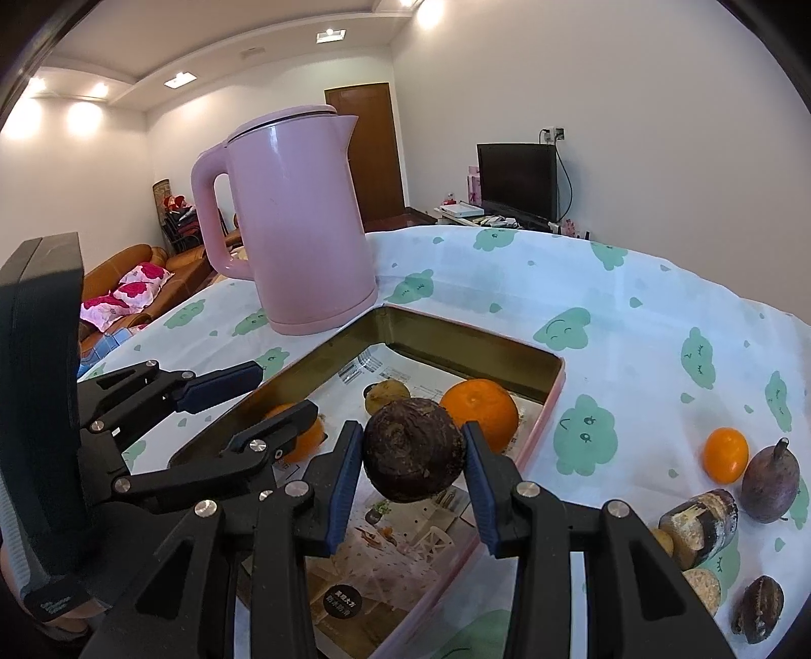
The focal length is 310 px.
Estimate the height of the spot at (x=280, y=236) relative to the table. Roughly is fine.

10 centimetres

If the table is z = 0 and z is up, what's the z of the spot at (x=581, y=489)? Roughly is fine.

0 centimetres

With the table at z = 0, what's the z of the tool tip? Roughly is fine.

5 centimetres

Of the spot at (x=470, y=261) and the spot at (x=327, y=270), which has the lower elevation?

the spot at (x=470, y=261)

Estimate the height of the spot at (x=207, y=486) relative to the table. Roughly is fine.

7 centimetres

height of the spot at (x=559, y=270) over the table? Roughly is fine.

4 centimetres

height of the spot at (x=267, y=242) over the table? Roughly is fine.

10 centimetres

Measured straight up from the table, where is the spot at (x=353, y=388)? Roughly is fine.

0 centimetres

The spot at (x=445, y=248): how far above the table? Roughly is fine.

4 centimetres

